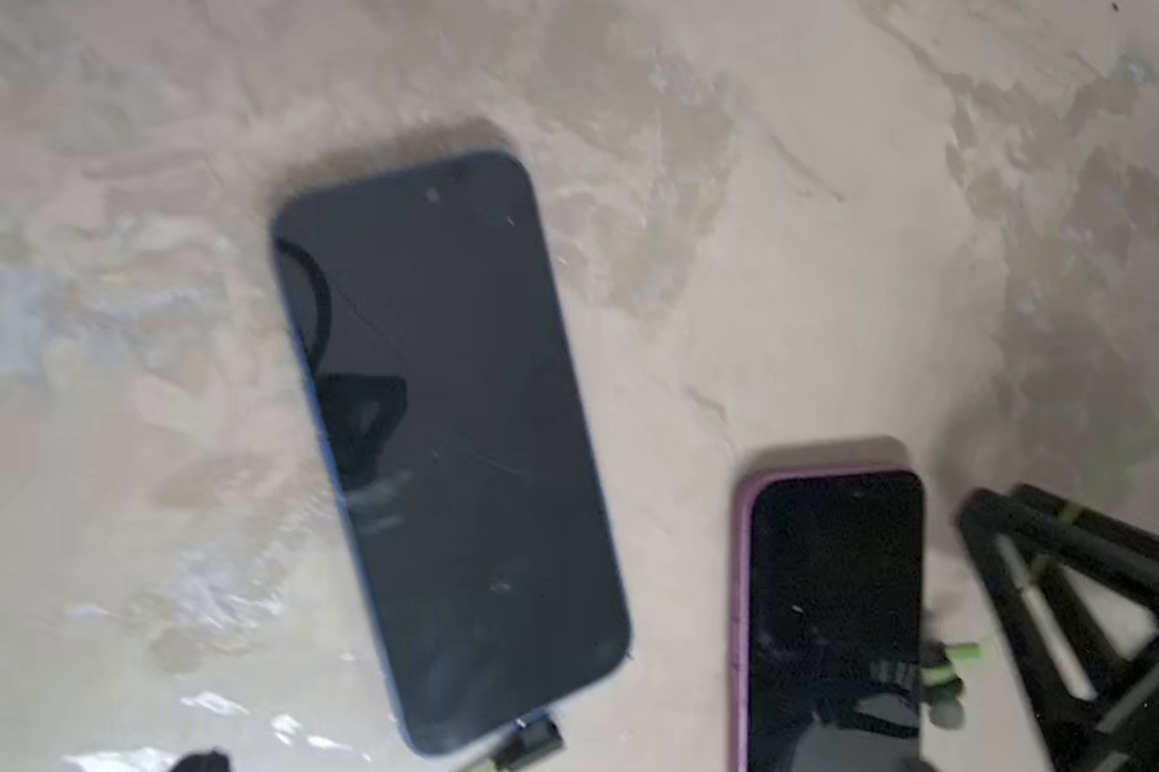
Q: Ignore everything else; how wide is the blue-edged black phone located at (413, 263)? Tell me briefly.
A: It's about 69 millimetres across.
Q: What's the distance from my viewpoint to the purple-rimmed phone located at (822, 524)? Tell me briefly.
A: Depth: 275 millimetres.
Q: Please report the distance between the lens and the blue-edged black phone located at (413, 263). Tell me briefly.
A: It's roughly 223 millimetres from the lens.
